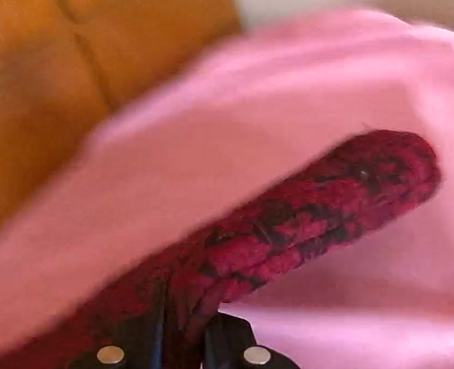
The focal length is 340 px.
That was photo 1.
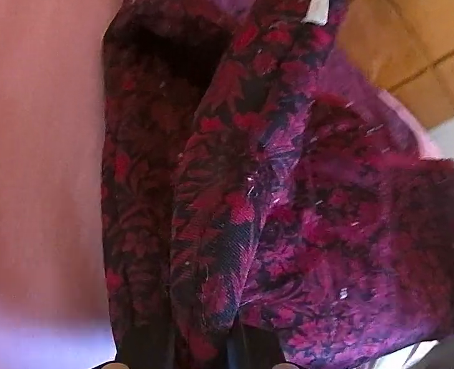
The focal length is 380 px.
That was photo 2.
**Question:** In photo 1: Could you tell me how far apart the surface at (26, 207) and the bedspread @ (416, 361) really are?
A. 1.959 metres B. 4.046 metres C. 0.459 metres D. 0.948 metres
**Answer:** C

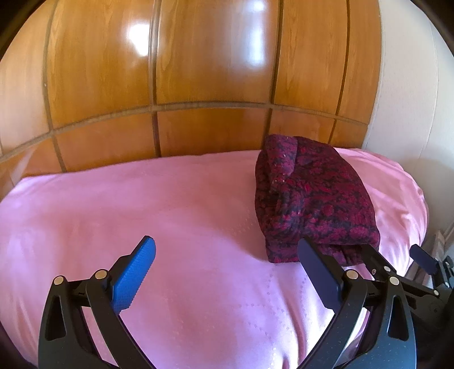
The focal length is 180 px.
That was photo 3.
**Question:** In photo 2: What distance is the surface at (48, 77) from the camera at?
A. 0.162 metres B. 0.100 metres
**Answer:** A

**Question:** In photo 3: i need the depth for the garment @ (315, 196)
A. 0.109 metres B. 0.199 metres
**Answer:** B

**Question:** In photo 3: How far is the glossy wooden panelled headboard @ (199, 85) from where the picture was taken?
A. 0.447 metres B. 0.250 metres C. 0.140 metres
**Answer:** A

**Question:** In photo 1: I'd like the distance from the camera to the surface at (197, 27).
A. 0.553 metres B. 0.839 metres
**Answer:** A

